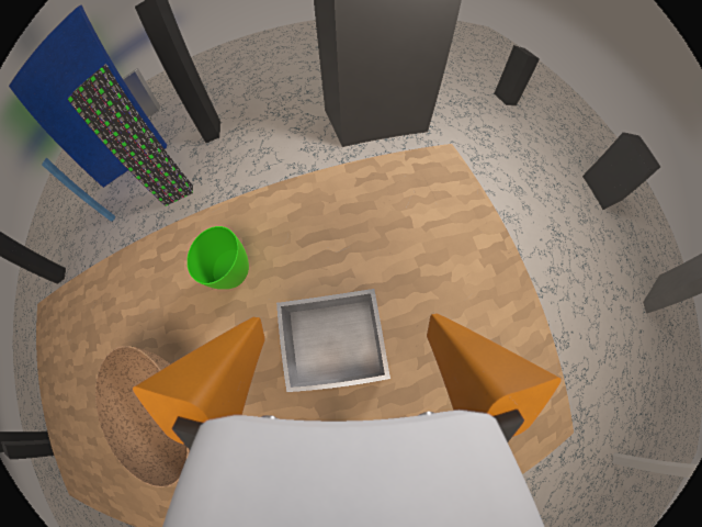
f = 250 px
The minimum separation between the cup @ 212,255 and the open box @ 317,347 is 2.7 inches.
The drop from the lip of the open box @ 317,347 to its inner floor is 1.7 inches.
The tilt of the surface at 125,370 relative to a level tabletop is 67°.
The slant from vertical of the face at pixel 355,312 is 90°.
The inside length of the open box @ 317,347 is 4.0 inches.
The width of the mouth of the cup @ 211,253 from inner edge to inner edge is 3.0 inches.
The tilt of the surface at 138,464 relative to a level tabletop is 80°.
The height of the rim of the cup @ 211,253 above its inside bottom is 2.2 inches.
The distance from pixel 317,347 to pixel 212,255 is 8.0 inches.
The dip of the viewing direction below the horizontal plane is 70°.
